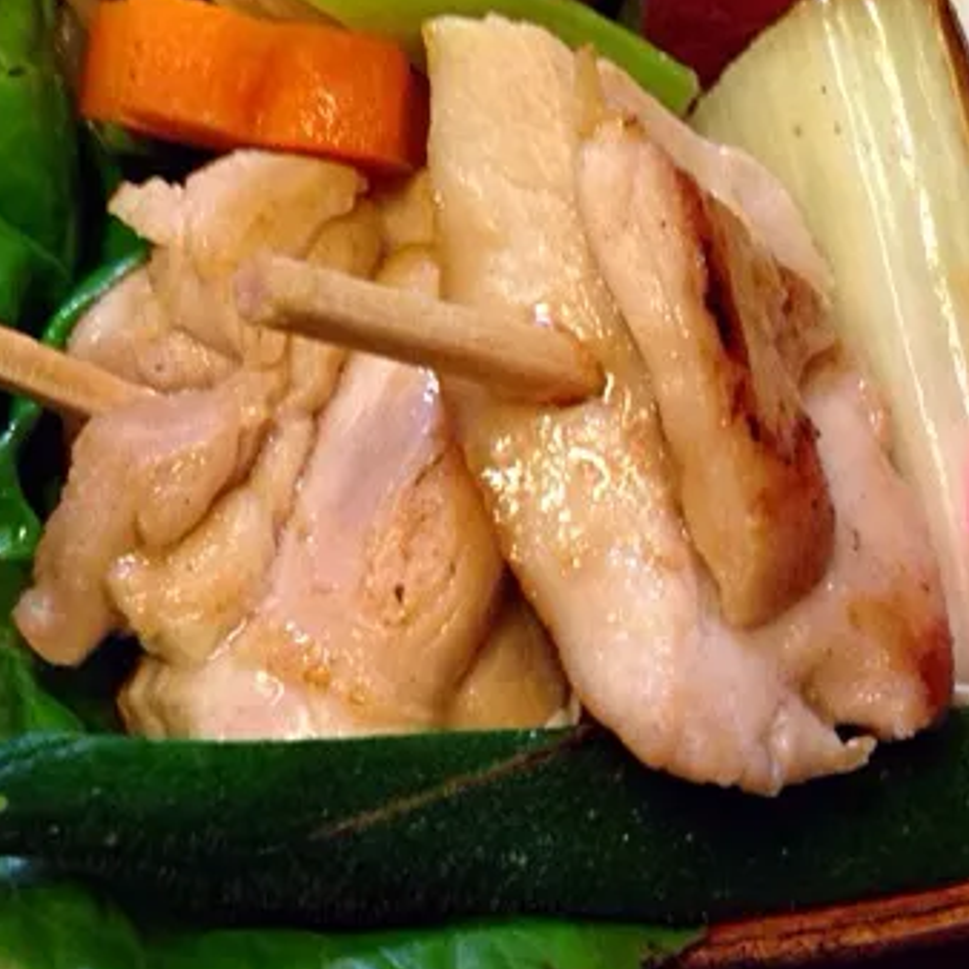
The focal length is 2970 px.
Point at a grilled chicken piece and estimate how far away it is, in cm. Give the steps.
Position in the image: (686, 440)
Endpoints: (497, 21), (835, 772)
Apparent size = √((835 - 497)² + (772 - 21)²) = 824 px
Actual size ≈ 5.4 cm
Depth = focal length · actual size / apparent size = 2970 · 5.4 / 824 = 19.5 cm
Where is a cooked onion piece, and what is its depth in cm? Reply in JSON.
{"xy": [907, 250], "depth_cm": 21.2}
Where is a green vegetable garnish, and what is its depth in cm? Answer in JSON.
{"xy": [560, 815], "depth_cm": 19.0}
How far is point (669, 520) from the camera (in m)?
0.191
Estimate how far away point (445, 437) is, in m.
0.200
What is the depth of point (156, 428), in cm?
20.0
